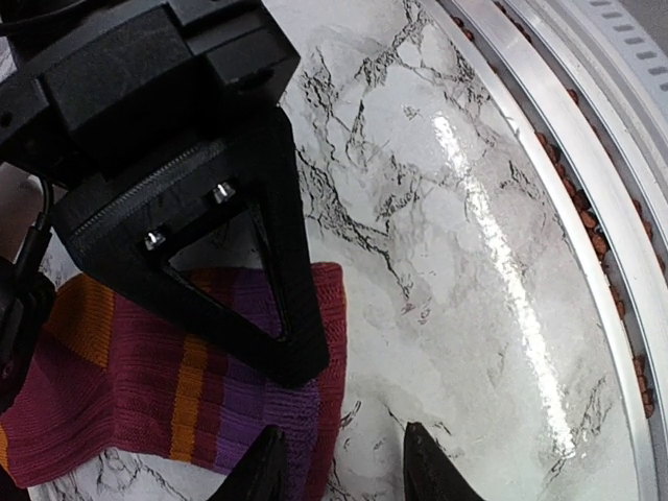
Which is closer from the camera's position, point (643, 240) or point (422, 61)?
point (643, 240)

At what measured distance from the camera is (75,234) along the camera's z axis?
6.6 cm

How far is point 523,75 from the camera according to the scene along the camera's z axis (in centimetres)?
13.2

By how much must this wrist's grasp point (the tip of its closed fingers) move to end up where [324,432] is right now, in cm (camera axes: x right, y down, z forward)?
(-0.7, 0.9, 2.1)

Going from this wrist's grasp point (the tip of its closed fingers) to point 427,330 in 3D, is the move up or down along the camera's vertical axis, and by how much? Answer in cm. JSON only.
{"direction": "up", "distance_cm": 2.8}

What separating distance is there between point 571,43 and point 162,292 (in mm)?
205

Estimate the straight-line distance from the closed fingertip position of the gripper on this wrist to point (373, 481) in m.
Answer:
0.036

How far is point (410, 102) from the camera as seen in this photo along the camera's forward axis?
5.38 inches

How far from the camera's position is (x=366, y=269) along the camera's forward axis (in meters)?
0.127

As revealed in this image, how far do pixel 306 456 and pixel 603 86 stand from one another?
0.673ft

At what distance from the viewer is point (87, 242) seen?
0.067m

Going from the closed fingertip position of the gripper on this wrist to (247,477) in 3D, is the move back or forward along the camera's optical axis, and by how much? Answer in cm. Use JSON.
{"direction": "back", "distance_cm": 2.8}

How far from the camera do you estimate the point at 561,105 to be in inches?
4.94

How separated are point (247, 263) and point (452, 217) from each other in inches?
3.18

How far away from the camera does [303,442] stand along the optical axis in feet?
0.369

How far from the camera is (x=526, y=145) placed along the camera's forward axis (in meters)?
0.124

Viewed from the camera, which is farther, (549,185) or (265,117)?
(549,185)

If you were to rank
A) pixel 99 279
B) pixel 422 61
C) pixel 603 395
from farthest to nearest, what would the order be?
1. pixel 422 61
2. pixel 603 395
3. pixel 99 279

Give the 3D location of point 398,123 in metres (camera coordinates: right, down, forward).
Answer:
(0.023, -0.055, 0.136)

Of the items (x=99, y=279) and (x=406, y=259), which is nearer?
(x=99, y=279)

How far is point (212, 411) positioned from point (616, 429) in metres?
0.157

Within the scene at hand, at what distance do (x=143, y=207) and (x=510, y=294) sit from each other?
117mm

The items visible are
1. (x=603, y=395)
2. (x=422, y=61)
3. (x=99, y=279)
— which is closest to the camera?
(x=99, y=279)

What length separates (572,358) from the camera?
10.5cm

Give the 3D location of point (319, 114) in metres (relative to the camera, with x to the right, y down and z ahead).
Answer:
(-0.009, -0.062, 0.144)

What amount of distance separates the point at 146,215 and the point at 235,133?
0.029 metres

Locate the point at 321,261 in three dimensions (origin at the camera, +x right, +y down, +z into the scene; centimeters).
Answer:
(-0.7, 0.1, 13.1)
